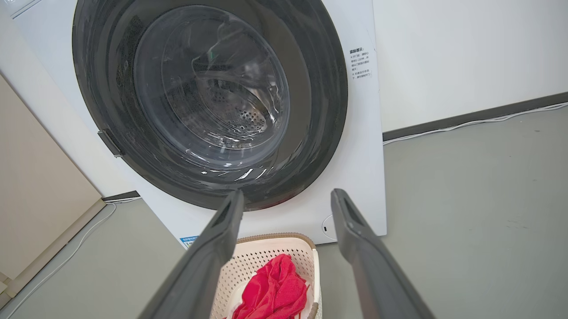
Question: checking depth order, the beige cabinet at (40,191) or the basket at (262,254) nearer the camera?
Answer: Going with the basket.

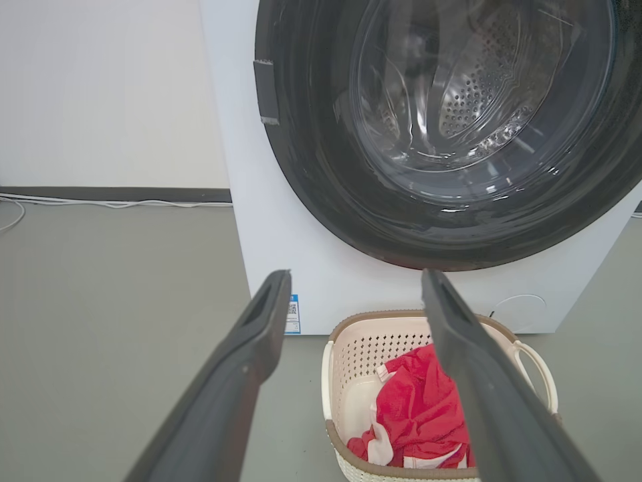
Question: checking depth order, the basket at (356,349) or the spot at (581,71) nearer the camera?
Answer: Going with the spot at (581,71).

